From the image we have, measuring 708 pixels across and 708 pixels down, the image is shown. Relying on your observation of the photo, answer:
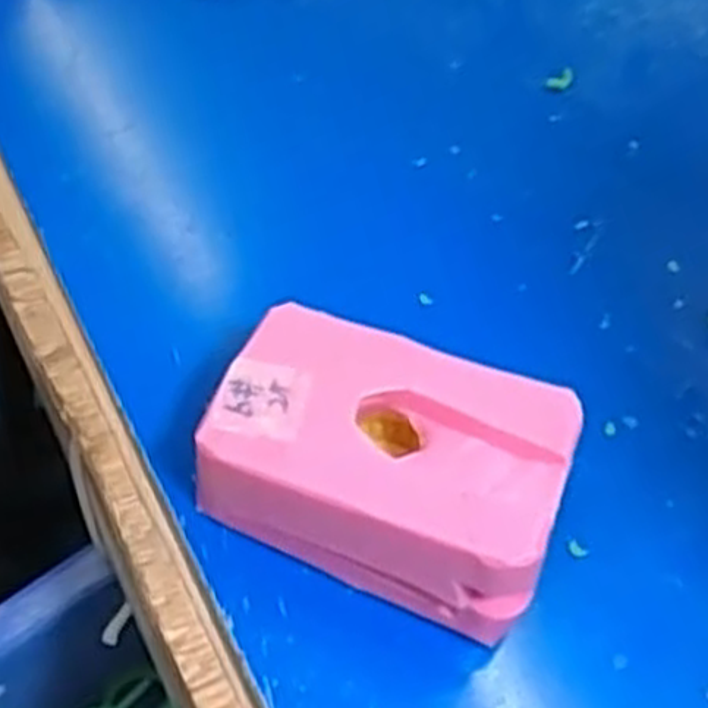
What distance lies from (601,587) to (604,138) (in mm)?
154

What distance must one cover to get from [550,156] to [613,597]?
0.468ft

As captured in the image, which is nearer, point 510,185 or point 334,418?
point 334,418

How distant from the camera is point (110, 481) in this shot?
0.236m

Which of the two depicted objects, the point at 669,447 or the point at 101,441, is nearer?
the point at 101,441

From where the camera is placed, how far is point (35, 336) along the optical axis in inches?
10.07

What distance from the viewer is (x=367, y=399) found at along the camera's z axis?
224mm

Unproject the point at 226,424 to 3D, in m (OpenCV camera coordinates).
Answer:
(-0.026, 0.014, 0.217)

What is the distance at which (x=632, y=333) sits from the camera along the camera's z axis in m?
0.286

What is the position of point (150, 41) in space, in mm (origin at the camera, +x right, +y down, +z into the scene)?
(-73, -112, 365)

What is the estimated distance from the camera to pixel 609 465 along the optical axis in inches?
10.12

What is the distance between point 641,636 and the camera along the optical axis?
9.17 inches

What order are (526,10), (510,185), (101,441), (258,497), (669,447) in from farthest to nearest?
1. (526,10)
2. (510,185)
3. (669,447)
4. (101,441)
5. (258,497)

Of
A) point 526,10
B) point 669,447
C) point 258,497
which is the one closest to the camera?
point 258,497

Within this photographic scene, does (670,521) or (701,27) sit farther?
(701,27)

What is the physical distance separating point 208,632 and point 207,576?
1.1 cm

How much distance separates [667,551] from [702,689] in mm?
29

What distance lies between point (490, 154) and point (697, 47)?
0.106m

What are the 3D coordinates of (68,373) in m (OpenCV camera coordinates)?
(-0.069, 0.005, 0.250)

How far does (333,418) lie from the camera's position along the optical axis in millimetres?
219

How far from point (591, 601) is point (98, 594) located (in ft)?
0.419

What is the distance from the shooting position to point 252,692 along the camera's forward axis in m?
0.211

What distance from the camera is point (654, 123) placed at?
0.345 metres
